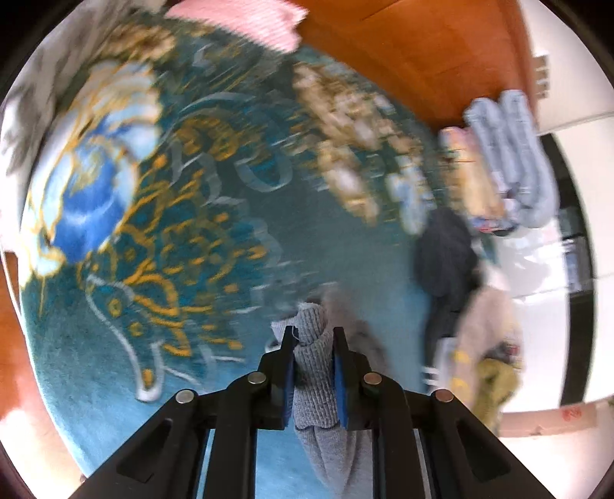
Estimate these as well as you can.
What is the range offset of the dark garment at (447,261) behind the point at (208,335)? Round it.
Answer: About 21cm.
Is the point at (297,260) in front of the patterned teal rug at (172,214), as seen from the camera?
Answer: Nope.
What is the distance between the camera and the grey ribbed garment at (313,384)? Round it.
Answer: About 10cm.
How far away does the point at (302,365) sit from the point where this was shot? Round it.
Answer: About 10cm.
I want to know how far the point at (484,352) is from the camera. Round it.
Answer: About 35cm.
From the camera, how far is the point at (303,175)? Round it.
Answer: About 25cm.
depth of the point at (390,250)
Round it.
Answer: About 33cm.
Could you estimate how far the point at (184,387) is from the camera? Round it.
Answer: About 13cm.
